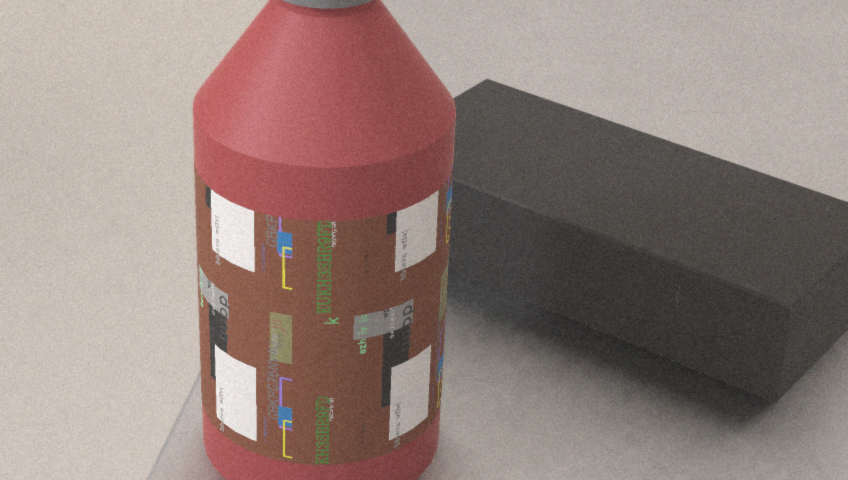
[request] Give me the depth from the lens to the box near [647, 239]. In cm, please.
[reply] 55.3
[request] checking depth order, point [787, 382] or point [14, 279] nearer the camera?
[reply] point [787, 382]
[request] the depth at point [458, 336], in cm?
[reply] 56.6
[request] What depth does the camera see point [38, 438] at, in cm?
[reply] 169.9
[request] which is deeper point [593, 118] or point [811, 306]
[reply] point [593, 118]
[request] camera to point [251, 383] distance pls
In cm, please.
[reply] 47.4
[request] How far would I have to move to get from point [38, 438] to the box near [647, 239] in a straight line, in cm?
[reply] 124.2
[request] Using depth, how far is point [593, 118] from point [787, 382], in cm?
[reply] 12.9
